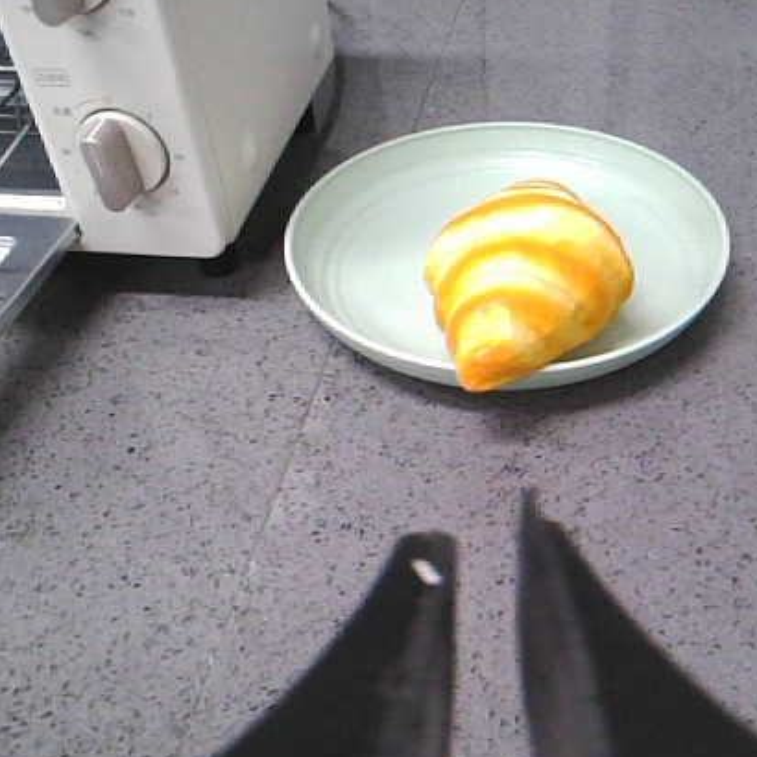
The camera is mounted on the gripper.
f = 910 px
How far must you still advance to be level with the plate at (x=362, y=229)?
33.7cm.

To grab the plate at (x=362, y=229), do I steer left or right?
Left.

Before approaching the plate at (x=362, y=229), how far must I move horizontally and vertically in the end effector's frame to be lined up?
Left by 5.5cm, down by 3.1cm.

